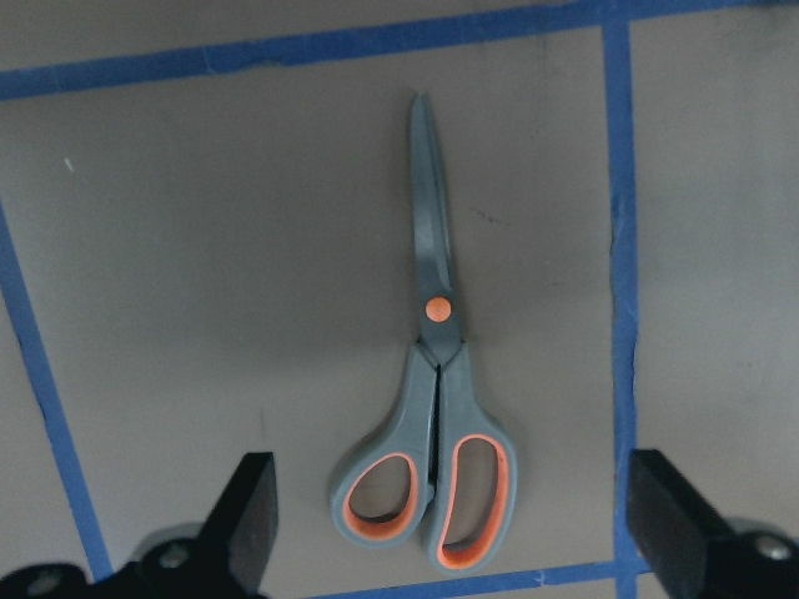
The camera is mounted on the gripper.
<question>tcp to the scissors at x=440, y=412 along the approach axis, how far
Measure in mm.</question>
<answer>about 65 mm</answer>
